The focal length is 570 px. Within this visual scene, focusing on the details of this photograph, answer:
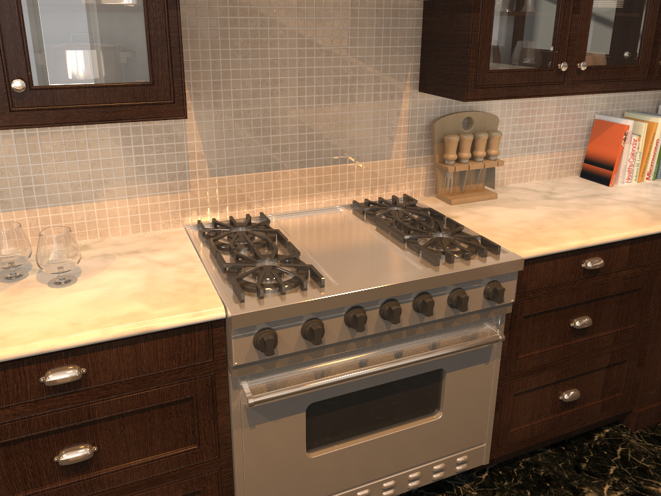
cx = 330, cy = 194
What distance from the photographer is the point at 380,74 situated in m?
2.12

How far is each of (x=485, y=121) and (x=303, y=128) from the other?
0.76 meters

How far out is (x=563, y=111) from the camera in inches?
99.4

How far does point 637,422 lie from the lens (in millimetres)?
2325

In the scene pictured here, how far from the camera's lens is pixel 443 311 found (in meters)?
1.69

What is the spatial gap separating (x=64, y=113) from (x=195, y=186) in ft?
1.88

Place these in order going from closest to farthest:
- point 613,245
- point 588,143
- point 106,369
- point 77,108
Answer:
point 106,369, point 77,108, point 613,245, point 588,143

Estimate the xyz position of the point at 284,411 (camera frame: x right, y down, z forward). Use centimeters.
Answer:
(-13, 61, 161)

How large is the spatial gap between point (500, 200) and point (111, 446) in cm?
163

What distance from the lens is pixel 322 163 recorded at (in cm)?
213

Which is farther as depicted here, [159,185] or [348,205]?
[348,205]

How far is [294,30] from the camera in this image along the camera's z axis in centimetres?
194

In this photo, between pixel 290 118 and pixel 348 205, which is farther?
pixel 348 205

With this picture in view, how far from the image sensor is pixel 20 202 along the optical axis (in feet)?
5.76

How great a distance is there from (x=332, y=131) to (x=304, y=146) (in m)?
0.12

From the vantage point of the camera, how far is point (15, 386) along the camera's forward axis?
1.30 m

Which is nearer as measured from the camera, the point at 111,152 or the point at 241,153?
the point at 111,152

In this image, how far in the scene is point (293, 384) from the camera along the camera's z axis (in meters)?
1.59

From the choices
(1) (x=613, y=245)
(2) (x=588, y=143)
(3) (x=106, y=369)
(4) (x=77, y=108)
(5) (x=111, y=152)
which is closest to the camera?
(3) (x=106, y=369)

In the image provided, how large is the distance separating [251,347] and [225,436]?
12.2 inches

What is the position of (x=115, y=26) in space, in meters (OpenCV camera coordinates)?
(-0.55, -0.43, 1.46)

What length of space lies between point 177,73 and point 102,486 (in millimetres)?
1094

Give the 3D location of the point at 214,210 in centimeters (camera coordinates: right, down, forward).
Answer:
(-41, 6, 201)
